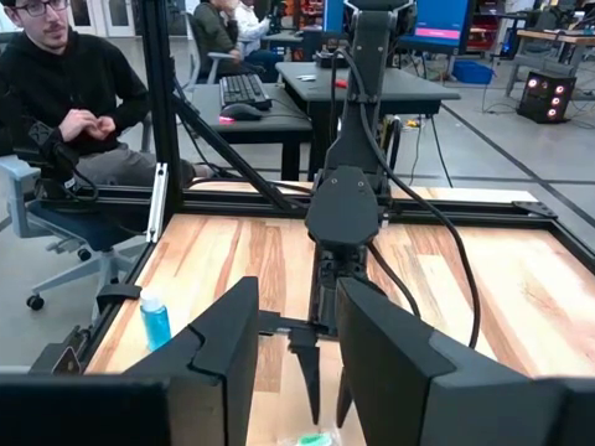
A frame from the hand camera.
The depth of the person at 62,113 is 136.7 centimeters.
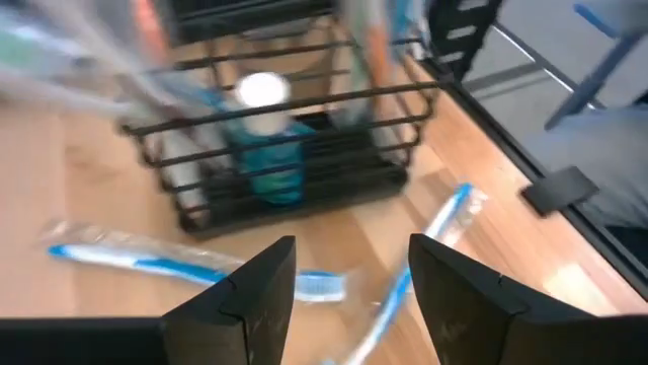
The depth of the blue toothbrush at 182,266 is 20.2 centimeters.
